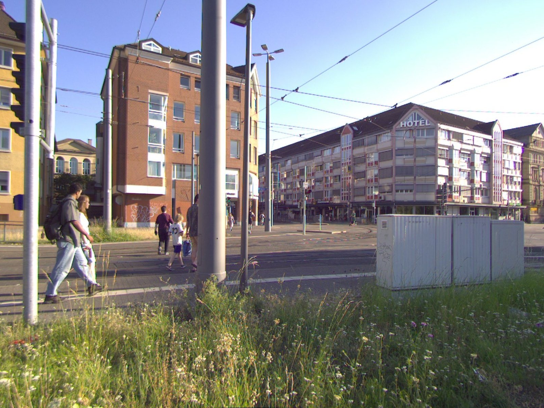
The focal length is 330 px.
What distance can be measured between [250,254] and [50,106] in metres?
6.91

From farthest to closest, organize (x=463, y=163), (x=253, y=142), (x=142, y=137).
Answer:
(x=463, y=163) → (x=253, y=142) → (x=142, y=137)

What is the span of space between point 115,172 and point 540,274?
33.2m

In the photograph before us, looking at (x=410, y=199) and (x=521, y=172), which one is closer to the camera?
(x=410, y=199)

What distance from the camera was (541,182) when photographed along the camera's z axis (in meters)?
80.8

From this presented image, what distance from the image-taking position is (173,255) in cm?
814

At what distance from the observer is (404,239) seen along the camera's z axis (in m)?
5.17

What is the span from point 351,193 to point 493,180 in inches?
1072

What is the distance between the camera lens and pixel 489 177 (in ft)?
219

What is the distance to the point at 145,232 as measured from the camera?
798 inches

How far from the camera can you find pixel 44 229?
15.7 feet

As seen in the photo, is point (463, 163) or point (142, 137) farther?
point (463, 163)

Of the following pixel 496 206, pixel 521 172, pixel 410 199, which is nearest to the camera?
pixel 410 199

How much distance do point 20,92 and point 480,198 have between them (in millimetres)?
75554

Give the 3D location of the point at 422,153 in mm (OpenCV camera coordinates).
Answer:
(25448, -8262, 58419)

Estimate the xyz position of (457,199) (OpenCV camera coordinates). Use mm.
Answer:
(32248, -830, 60142)

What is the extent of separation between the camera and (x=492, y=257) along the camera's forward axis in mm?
5924

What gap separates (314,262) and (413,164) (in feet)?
181

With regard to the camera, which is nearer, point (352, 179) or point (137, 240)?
point (137, 240)

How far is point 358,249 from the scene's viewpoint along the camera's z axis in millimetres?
12808

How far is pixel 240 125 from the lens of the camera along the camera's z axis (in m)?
5.58

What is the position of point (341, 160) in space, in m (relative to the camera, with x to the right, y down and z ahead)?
(14.41, -8.74, 70.85)

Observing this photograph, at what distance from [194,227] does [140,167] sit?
30691mm
